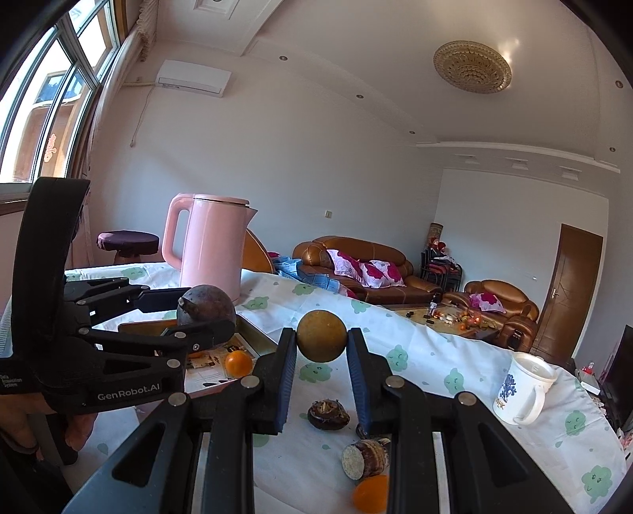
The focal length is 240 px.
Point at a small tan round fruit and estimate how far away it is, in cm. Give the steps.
Location: (321, 334)
Edge pixels: (321, 310), (321, 362)
Apparent size = 362 - 310 = 52 px
Physical size ≈ 2.6 cm
Depth = focal length × physical size / apparent size = 240 × 2.6 / 52 = 12.0 cm
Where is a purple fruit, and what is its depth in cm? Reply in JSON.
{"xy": [205, 302], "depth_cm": 16.0}
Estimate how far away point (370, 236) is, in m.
3.594
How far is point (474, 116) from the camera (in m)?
2.203
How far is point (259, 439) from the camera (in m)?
0.193
